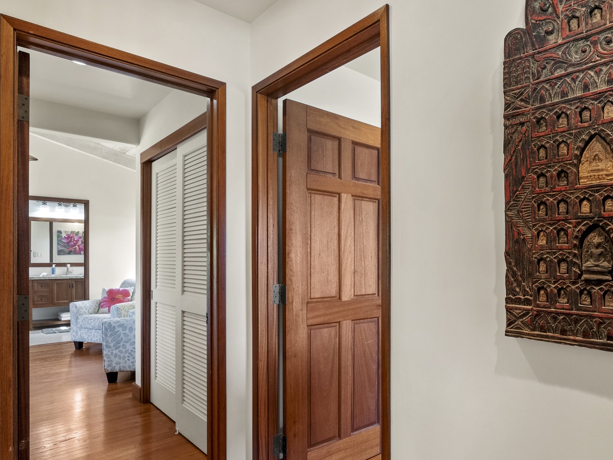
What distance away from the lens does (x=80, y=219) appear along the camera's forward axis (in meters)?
7.67

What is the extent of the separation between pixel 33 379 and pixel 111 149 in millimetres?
4666

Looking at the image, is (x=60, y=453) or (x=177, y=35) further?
(x=60, y=453)

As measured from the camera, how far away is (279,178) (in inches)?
89.1

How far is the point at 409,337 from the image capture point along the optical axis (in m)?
1.40

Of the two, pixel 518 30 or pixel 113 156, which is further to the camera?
pixel 113 156

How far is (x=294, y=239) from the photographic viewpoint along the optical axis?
2.22 m

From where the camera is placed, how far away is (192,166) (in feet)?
10.1

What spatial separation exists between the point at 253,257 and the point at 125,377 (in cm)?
319

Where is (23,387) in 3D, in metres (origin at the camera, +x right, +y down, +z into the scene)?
(-1.09, 0.61, 1.66)

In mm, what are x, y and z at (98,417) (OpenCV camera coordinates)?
(-1652, 1505, 3379)

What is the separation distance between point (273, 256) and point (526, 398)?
1414 mm

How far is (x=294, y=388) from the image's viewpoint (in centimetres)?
217

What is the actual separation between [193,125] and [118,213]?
581 centimetres

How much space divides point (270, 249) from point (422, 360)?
1.08m

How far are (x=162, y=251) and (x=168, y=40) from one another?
190 centimetres

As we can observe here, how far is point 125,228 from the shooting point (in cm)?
810

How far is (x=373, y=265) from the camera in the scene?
255 centimetres

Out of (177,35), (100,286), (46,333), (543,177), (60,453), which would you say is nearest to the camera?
(543,177)

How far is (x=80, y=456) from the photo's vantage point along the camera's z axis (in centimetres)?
271

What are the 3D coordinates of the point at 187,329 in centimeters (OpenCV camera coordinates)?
(-84, 72, 301)

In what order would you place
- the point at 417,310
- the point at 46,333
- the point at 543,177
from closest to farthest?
1. the point at 543,177
2. the point at 417,310
3. the point at 46,333

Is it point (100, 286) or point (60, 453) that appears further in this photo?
point (100, 286)
